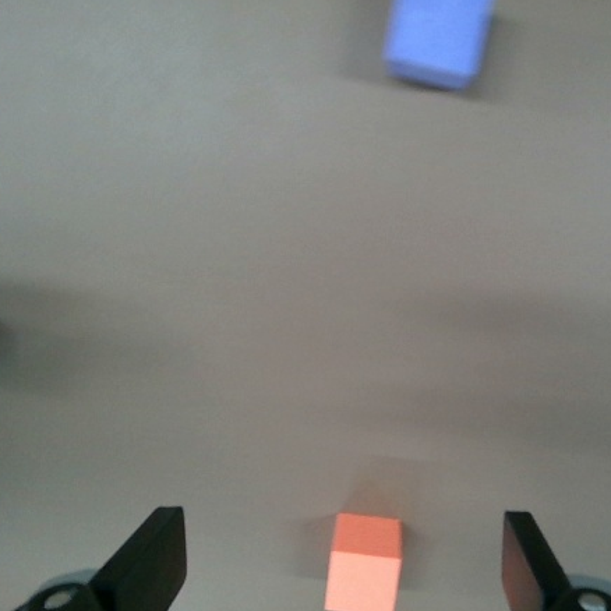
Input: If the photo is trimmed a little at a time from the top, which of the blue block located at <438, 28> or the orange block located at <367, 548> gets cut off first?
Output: the blue block
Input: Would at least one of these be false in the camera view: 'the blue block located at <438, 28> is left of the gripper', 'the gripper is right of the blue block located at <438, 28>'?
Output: yes
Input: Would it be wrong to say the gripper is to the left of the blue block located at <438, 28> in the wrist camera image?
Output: no
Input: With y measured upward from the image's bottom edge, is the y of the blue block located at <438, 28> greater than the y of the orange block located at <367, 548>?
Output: yes
